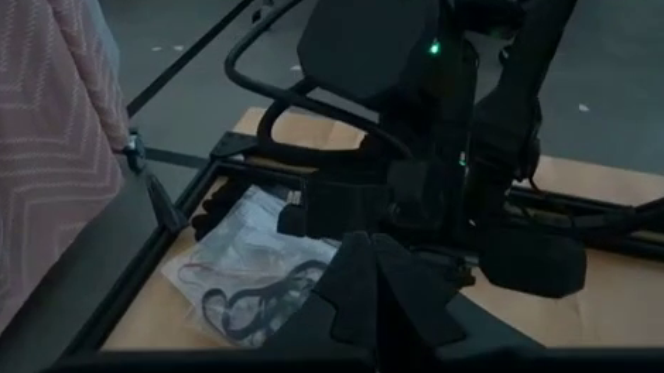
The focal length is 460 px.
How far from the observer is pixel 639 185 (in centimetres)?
66.5

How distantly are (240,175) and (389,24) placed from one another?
460 millimetres

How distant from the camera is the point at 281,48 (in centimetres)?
257.4

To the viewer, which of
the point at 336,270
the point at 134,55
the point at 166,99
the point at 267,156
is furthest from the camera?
the point at 134,55

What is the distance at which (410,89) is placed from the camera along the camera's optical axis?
0.677 ft

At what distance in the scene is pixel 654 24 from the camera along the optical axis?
10.416 feet

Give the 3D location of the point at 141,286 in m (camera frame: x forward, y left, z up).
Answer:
(0.504, 0.209, -0.109)

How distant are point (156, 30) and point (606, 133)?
8.268 feet

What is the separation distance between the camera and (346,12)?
0.207 m

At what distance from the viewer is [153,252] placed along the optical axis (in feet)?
1.734

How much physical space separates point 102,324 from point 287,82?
1.959m

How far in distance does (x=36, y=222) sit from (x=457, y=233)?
118.0 centimetres

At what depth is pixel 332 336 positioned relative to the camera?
6.1 cm

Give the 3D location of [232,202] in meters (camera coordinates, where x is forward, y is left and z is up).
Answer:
(0.584, 0.127, -0.021)

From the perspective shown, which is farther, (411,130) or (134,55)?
(134,55)

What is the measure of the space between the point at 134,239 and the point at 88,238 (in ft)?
0.441

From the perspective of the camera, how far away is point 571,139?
207.2cm

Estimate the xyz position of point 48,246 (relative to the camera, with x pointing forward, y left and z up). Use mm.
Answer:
(1170, 727, -154)

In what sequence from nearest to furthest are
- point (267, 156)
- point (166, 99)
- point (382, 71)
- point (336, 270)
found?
1. point (336, 270)
2. point (382, 71)
3. point (267, 156)
4. point (166, 99)

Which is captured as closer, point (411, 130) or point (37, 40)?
point (411, 130)

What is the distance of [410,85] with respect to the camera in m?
0.203

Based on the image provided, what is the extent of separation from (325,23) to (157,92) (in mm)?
2197
